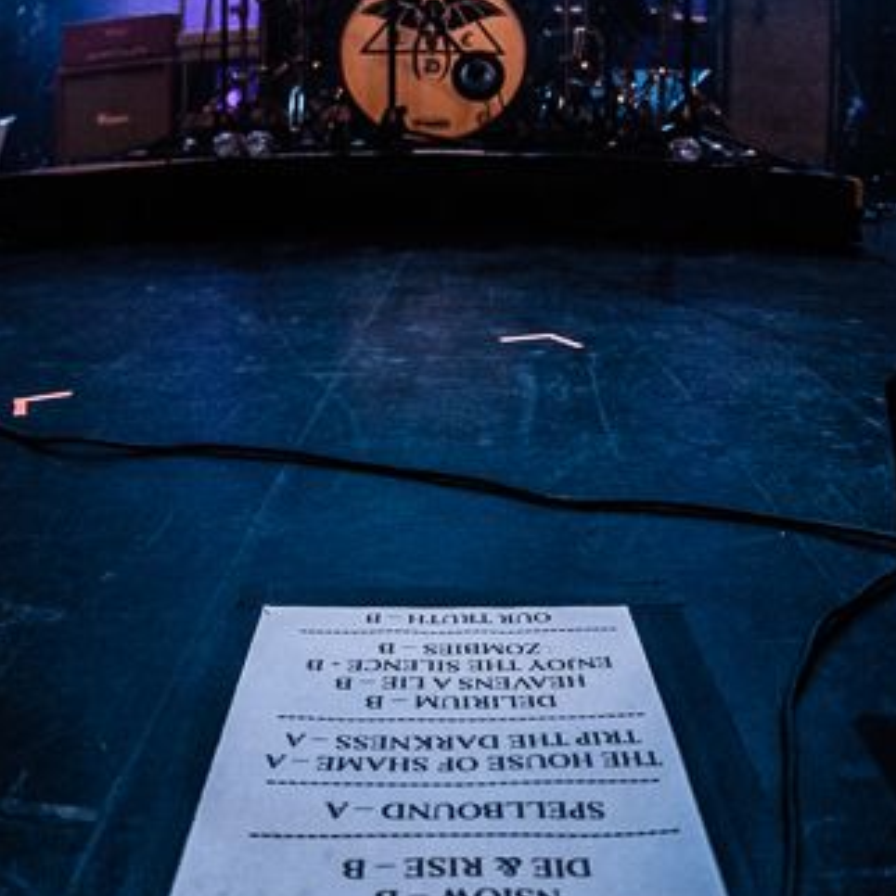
Seen from the camera, the black speaker box at pixel column 777, row 62 lies at a depth of 4.85 m.
